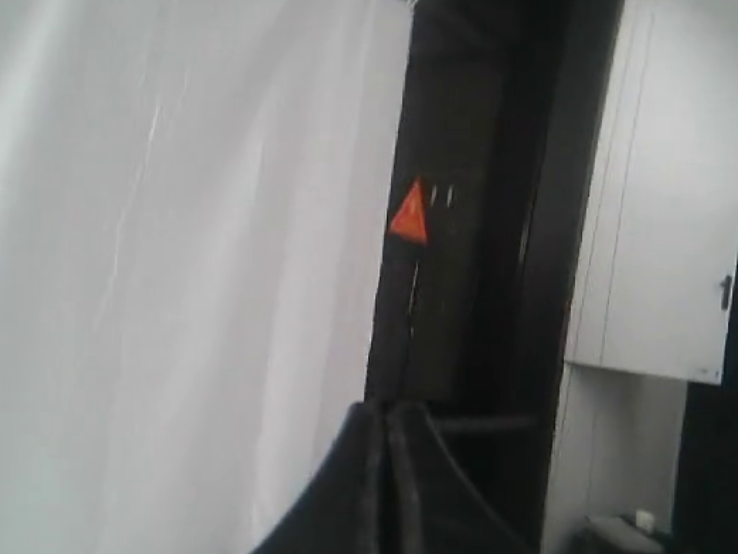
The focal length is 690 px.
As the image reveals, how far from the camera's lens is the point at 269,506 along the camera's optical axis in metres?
1.005

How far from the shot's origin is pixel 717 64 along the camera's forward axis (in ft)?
8.844

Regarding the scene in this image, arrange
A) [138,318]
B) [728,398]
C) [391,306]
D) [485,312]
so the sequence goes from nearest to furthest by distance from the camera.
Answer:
[138,318], [391,306], [485,312], [728,398]

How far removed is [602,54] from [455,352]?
3.939 ft

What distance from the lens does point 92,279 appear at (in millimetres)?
797

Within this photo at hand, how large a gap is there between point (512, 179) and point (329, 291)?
5.412ft

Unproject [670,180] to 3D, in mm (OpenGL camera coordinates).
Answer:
(1141, 365, -2633)

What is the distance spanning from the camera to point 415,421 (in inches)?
4.21

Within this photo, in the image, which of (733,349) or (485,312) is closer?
(485,312)

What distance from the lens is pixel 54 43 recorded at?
74.7cm

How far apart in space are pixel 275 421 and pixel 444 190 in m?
1.642

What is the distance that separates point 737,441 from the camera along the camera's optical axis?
339.3 centimetres

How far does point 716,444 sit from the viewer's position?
11.232ft

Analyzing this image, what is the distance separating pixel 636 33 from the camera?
250.3 centimetres

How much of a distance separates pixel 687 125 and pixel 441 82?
973 millimetres

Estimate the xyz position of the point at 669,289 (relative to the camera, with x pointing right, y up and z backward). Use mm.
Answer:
(1146, -48, -2661)

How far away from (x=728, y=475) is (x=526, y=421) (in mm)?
1572

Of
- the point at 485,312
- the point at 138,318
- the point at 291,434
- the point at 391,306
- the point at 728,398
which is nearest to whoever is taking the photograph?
the point at 138,318

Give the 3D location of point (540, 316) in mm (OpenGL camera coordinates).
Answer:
(614, -142, -2491)

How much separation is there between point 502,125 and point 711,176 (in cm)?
87.1

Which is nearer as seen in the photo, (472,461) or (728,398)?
(472,461)

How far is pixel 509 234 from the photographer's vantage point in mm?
2555
